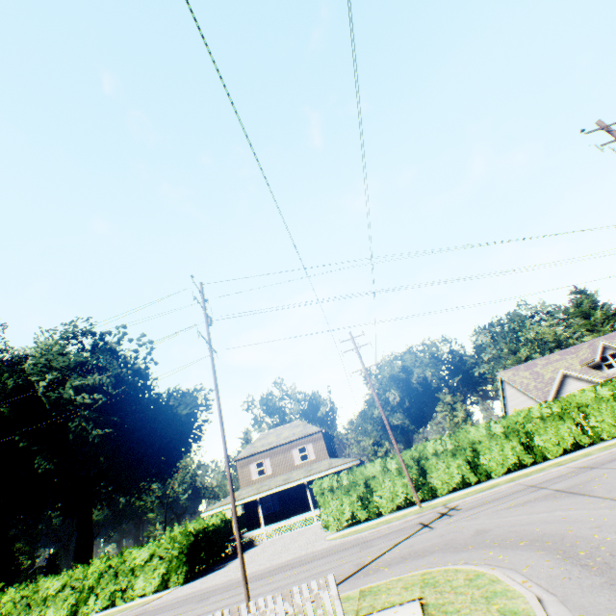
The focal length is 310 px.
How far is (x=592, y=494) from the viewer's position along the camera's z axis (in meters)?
10.5

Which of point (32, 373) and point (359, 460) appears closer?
point (359, 460)

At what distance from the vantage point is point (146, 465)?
57250mm

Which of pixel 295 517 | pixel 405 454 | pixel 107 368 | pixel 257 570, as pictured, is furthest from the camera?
pixel 107 368

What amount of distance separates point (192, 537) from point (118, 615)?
612 centimetres

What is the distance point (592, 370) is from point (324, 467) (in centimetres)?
2849

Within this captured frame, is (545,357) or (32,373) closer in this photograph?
(545,357)

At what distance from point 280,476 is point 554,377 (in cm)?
2907

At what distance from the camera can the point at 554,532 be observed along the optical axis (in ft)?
27.4

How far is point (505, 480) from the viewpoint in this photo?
1748cm

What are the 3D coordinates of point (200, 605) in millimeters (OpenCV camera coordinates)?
(-4696, 13034, 13477)

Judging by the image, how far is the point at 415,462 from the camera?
20.7 meters

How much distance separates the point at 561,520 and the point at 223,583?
16.3 m

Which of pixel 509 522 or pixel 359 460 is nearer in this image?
pixel 509 522

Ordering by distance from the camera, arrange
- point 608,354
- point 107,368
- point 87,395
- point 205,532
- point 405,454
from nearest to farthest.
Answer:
1. point 405,454
2. point 205,532
3. point 608,354
4. point 87,395
5. point 107,368

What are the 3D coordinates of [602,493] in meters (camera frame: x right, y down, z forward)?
(9.76, 6.15, 10.23)

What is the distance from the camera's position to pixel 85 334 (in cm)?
4934

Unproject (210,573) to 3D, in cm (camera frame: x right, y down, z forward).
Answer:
(-677, 1839, 2136)

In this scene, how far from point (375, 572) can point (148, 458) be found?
2013 inches

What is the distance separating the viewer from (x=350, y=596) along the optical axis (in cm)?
855

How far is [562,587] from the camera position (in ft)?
19.2

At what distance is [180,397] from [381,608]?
52077 millimetres

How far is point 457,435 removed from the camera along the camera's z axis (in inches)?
825
